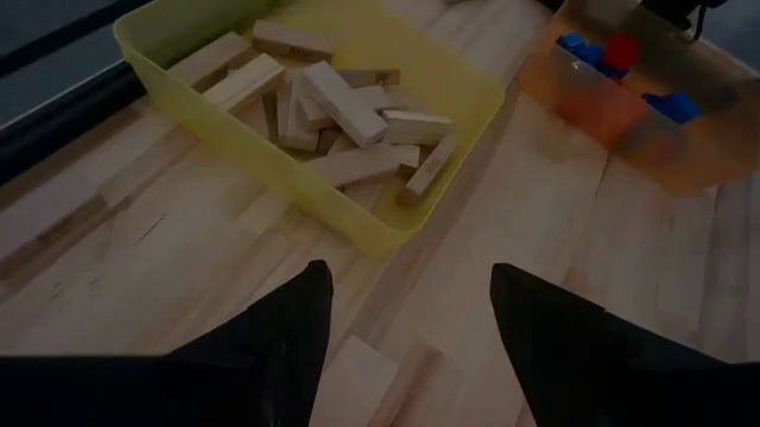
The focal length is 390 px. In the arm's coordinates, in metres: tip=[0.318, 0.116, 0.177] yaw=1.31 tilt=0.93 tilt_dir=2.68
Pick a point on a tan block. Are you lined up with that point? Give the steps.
Tan block: pixel (358, 380)
Going straight down, the gripper lands at: (330, 381)
Gap right in the picture ≈ 0.019 m
Gap up in the picture ≈ 0.001 m
Picture right, in the arm's axes = (cos(yaw), sin(yaw)) = (cos(1.31), sin(1.31)) = (0.258, 0.966)
Picture up, in the arm's axes = (-sin(yaw), cos(yaw)) = (-0.966, 0.258)
Move = gap right × picture right + gap up × picture up = 0.019 × (0.258, 0.966) + 0.001 × (-0.966, 0.258) = (0.004, 0.019) m
Goal = tip + move = (0.318, 0.116) + (0.004, 0.019) = (0.322, 0.135) m
Length of the move = √(0.004² + 0.019²) = 0.019 m
Lined up (within 0.02 m)? 0.019 < 0.02, so yes
